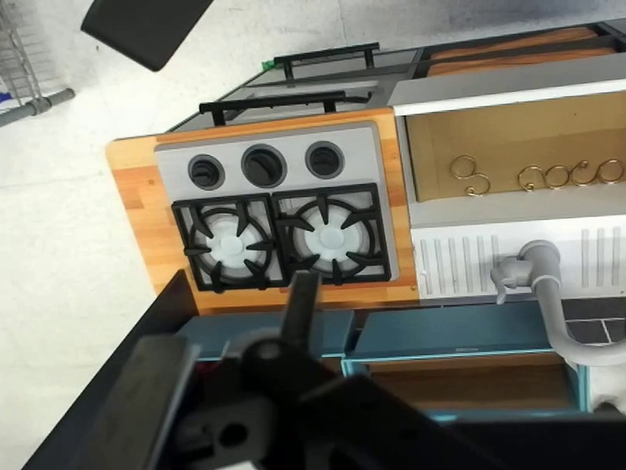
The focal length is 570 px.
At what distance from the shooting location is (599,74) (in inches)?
26.25

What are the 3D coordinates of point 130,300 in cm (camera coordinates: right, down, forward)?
(-54.2, 19.8, 179.3)

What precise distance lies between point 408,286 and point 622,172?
13.11 inches

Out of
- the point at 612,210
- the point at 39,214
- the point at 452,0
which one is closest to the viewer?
the point at 612,210

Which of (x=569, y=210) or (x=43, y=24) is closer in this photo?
(x=569, y=210)

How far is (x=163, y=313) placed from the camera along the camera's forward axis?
91.2 cm

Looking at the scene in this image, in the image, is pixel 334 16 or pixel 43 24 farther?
pixel 43 24

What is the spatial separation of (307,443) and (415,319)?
734 mm

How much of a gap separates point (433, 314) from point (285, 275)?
22.8cm

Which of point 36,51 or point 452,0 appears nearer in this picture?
point 452,0

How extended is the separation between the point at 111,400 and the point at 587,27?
114.4 centimetres

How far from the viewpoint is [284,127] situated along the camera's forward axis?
30.21 inches

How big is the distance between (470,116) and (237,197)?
34.3 cm

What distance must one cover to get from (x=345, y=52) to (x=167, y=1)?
3.095 ft

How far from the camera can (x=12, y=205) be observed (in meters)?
1.749

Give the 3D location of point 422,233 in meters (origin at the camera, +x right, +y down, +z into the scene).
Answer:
(0.151, -0.002, 0.766)

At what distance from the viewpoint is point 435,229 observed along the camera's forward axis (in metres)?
0.758

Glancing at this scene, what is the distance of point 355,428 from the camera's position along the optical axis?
85 millimetres

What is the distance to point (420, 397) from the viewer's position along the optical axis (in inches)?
31.75

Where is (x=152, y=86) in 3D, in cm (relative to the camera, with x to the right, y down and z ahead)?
(-39.0, -36.5, 145.2)

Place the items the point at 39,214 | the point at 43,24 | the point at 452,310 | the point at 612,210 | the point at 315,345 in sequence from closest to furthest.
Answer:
the point at 315,345
the point at 612,210
the point at 452,310
the point at 43,24
the point at 39,214

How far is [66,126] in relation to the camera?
62.11 inches

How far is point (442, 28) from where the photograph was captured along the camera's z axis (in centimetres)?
118.4
